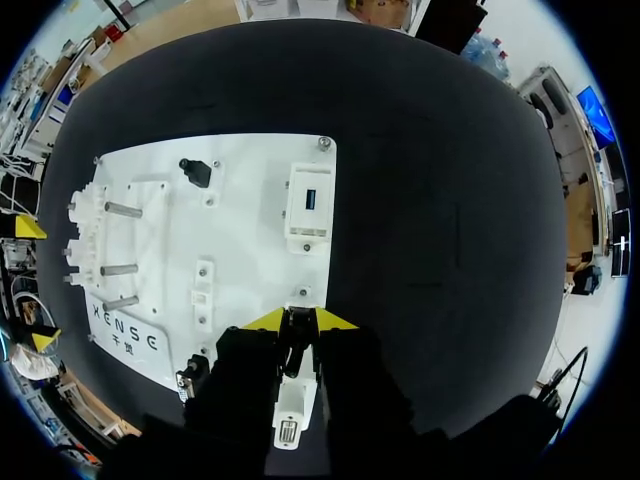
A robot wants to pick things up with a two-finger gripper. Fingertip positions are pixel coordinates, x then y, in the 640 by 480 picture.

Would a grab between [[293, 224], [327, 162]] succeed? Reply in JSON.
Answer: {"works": false, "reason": "finger_hits_object"}

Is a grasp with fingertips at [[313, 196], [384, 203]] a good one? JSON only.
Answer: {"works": false, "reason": "finger_hits_object"}

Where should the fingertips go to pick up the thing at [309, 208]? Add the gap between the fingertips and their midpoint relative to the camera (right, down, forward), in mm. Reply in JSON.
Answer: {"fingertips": [[273, 205], [347, 207]], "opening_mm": 49, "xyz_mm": [1, -19, 140]}

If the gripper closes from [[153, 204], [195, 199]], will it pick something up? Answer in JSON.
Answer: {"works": false, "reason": "finger_hits_object"}

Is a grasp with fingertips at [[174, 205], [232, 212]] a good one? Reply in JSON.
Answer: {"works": false, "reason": "misses"}

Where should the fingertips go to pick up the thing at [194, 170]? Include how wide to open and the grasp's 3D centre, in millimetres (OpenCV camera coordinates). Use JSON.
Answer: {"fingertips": [[181, 186], [233, 172]], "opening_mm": 45, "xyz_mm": [-74, -40, 136]}

